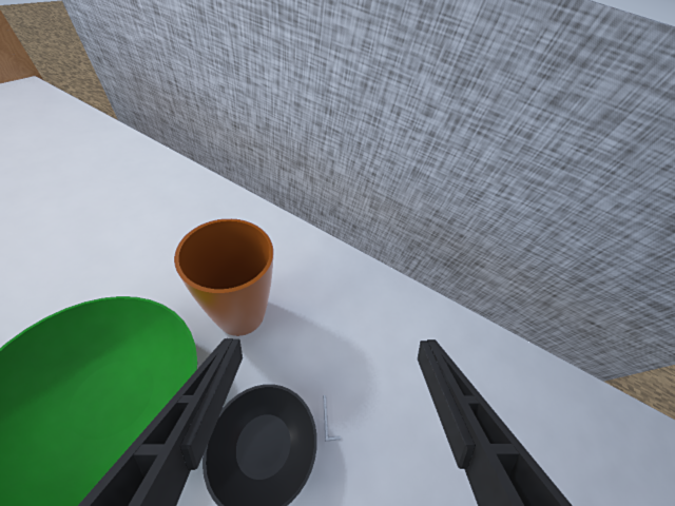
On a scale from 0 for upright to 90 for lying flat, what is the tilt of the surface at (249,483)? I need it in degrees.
52 degrees

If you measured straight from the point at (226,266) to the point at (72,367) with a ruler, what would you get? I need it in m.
0.200 m

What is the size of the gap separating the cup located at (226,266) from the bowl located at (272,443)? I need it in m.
0.071 m

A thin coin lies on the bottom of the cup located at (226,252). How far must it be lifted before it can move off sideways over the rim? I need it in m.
0.144 m

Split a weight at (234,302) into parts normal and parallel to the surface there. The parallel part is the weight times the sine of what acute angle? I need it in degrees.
87 degrees

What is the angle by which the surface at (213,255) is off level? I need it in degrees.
86 degrees

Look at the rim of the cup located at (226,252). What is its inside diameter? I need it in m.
0.086 m

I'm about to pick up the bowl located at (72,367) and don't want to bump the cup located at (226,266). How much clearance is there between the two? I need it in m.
0.023 m

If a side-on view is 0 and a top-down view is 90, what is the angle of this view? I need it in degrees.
52 degrees

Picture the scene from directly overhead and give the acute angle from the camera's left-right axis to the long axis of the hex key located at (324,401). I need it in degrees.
85 degrees

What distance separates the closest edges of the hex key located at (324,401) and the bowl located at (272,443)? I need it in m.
0.027 m

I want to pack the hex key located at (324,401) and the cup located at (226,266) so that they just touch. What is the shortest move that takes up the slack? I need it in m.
0.126 m

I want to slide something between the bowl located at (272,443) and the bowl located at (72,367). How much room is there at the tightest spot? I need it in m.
0.029 m

